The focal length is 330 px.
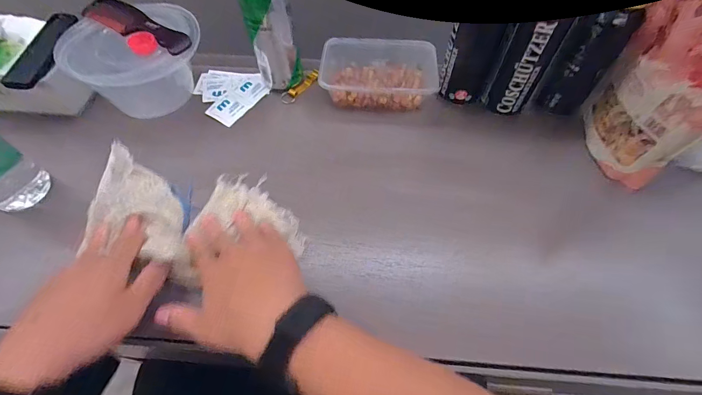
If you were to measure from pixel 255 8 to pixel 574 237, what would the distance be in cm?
55.2

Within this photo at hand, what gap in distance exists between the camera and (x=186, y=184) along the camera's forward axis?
431 millimetres

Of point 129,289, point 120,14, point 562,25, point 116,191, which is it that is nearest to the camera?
point 129,289

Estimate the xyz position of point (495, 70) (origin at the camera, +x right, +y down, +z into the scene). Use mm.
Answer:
(197, -174, 454)

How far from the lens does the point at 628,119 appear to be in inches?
16.03

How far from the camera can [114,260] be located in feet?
1.063

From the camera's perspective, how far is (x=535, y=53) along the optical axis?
0.400 meters

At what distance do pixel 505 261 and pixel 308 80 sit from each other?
0.418m

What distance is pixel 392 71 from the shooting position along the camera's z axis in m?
0.508

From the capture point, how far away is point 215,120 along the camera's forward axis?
495mm

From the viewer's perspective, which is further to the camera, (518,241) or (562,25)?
(518,241)

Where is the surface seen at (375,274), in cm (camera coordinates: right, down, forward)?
(2.7, 8.6, 36.9)

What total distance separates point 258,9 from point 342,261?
0.337 metres

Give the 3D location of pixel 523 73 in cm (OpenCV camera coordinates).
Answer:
(22.0, -15.9, 42.6)

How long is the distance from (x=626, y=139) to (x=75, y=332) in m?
0.605

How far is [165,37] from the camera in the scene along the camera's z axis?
44.0 centimetres

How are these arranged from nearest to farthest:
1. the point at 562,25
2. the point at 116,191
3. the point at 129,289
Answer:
the point at 129,289
the point at 562,25
the point at 116,191

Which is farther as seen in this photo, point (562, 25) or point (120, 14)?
point (120, 14)

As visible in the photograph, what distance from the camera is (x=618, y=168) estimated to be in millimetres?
426

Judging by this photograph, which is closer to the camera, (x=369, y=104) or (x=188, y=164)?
(x=188, y=164)

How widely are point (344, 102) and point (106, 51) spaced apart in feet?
1.064

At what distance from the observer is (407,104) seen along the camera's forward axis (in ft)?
1.632

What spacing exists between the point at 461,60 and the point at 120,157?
466 mm
